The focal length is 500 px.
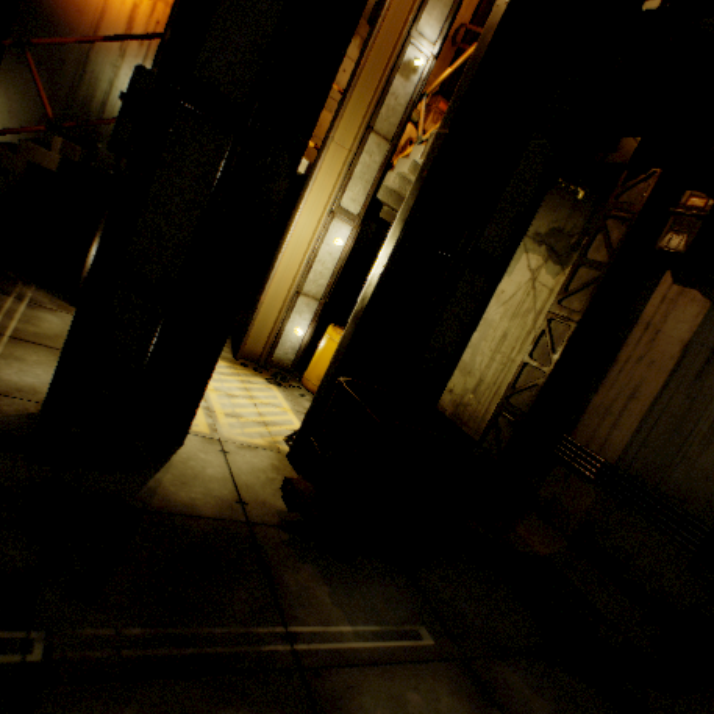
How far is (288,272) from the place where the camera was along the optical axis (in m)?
8.80

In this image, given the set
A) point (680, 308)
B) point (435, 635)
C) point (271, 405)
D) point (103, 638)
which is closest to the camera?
point (103, 638)

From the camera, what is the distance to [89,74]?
9.00 meters

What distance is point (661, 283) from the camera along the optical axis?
20.2ft

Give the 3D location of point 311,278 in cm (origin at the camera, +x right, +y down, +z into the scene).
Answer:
(-78, -139, 908)

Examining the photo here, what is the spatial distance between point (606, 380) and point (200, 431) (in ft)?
16.8

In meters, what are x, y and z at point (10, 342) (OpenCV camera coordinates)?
(-3.79, -0.14, 5.75)

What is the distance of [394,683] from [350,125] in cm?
783

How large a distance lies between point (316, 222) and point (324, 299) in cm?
136

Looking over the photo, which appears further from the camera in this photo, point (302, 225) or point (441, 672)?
point (302, 225)

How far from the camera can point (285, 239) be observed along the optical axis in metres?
8.46

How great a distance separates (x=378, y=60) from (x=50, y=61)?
542 centimetres

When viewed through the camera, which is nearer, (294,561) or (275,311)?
(294,561)

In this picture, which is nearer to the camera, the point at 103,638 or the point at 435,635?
the point at 103,638

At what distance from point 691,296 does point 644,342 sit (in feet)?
2.44

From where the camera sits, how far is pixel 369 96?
8294 mm

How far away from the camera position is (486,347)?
843 centimetres

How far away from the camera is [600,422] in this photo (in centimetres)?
628

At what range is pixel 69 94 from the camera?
9003 millimetres

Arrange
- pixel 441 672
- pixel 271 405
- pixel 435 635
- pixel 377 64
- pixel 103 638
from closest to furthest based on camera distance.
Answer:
pixel 103 638 < pixel 441 672 < pixel 435 635 < pixel 271 405 < pixel 377 64

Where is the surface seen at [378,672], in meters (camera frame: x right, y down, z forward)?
(0.16, 2.19, 3.38)

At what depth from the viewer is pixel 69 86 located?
29.4ft

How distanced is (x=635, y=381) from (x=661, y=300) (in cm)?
108
